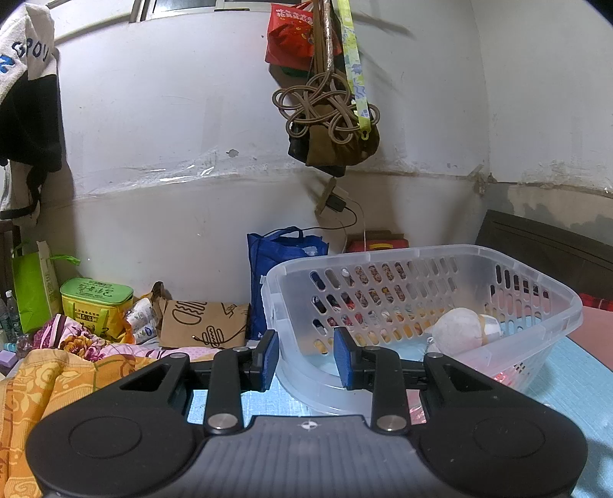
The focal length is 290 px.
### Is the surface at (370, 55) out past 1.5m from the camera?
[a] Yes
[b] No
[b] No

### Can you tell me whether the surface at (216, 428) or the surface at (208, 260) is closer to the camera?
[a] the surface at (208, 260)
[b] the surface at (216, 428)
[b] the surface at (216, 428)

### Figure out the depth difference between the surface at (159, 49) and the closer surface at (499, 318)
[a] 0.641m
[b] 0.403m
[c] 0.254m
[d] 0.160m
[b] 0.403m

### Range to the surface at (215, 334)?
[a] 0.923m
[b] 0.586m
[a] 0.923m

